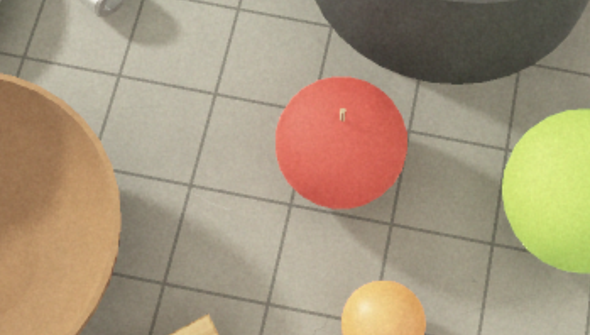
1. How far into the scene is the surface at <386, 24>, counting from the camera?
~549 millimetres
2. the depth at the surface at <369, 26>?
~563 millimetres
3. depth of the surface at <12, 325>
~548 millimetres
